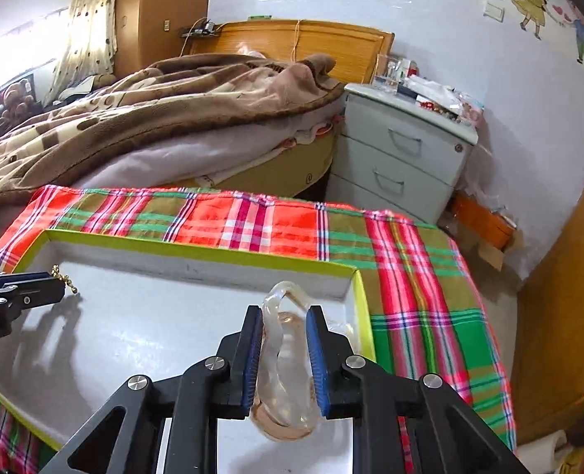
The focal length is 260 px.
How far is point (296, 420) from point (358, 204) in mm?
777

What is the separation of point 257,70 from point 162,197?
0.817 metres

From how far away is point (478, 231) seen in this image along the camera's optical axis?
77.8 centimetres

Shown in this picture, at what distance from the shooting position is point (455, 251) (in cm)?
25.1

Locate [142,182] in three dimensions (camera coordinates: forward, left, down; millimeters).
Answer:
(407, 274, -104)

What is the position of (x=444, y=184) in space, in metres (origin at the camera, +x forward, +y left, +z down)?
(0.611, -0.424, -0.151)

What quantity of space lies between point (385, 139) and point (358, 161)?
11.7cm

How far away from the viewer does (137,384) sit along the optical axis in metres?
0.059

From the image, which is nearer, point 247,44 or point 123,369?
point 123,369

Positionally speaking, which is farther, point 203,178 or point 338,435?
point 203,178

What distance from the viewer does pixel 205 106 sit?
0.486 meters

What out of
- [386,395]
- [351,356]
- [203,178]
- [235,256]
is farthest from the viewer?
[203,178]

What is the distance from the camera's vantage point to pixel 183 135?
0.436 metres

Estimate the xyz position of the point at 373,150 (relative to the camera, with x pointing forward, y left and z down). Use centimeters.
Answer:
(69.8, -24.1, -25.7)

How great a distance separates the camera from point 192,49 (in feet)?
4.542

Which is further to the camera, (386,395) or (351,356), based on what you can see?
(351,356)

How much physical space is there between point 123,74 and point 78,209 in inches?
83.48

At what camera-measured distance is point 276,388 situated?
0.097 m

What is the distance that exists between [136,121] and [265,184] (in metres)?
0.360

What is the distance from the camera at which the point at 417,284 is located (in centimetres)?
20.4

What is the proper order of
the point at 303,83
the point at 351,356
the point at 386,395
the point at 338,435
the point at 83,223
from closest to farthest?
the point at 386,395 < the point at 351,356 < the point at 338,435 < the point at 83,223 < the point at 303,83

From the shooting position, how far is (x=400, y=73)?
586 millimetres

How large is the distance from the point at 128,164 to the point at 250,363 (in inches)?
17.48
